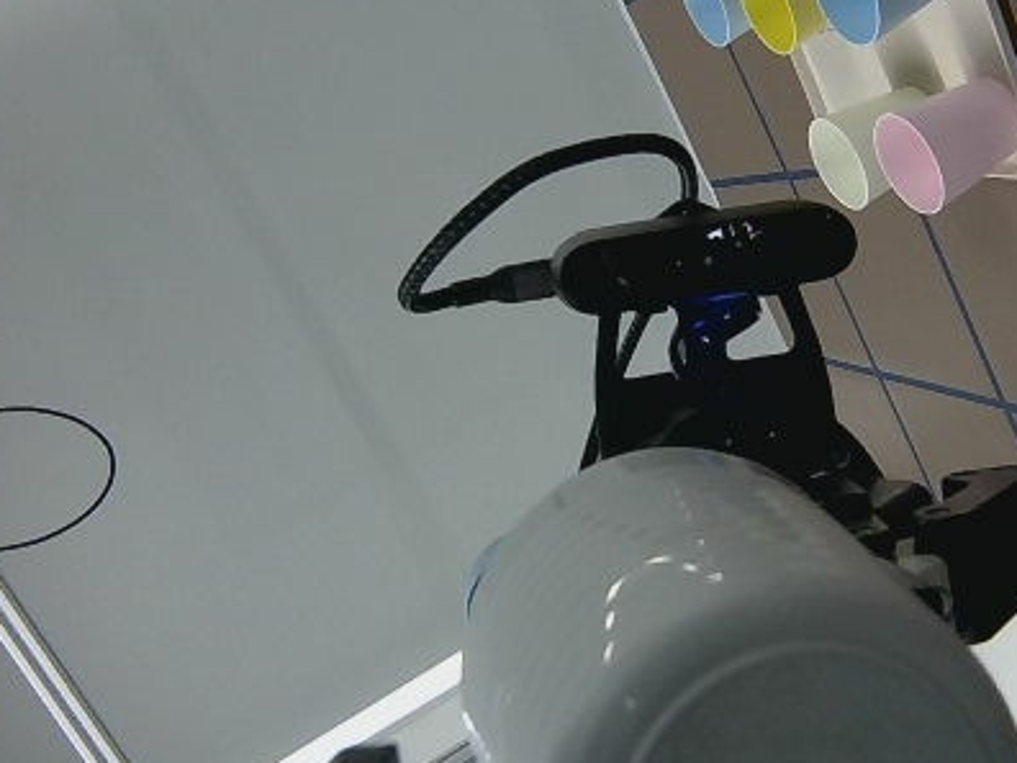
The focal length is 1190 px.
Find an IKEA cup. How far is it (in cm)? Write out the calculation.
Location: (951, 140)
Edges: (931, 97), (974, 182)
Size in pixels = sqrt((974 - 931)**2 + (182 - 97)**2) = 95 px
Physical size ~ 6.4 cm
Depth = focal length * physical size / size in pixels = 1190 * 6.4 / 95 = 80.2 cm
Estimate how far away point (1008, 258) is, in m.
0.93
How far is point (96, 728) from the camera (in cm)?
116.6
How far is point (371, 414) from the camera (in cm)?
170.6
